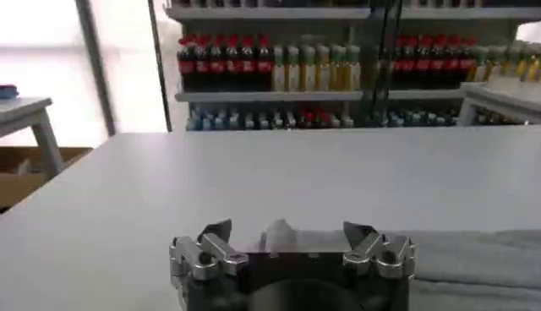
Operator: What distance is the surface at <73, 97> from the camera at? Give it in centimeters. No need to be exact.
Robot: Approximately 194 centimeters.
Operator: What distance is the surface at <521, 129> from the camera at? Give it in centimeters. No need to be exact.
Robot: Approximately 62 centimeters.
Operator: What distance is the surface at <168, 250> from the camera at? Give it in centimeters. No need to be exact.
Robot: Approximately 28 centimeters.
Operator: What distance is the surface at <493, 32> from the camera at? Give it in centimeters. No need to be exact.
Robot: Approximately 162 centimeters.
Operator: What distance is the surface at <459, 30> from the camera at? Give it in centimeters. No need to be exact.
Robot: Approximately 160 centimeters.
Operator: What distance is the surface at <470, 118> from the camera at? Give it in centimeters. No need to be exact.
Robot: Approximately 123 centimeters.
